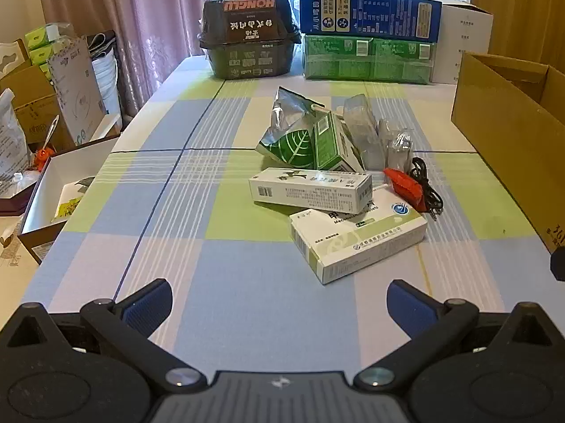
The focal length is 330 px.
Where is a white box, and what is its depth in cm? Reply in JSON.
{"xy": [342, 192], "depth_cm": 29.6}
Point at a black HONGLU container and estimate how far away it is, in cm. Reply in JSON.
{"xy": [248, 36], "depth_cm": 57.3}
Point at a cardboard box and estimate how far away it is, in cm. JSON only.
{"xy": [561, 152], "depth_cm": 25.3}
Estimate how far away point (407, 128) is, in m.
0.487
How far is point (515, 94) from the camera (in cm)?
31.6
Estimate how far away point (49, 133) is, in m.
0.910
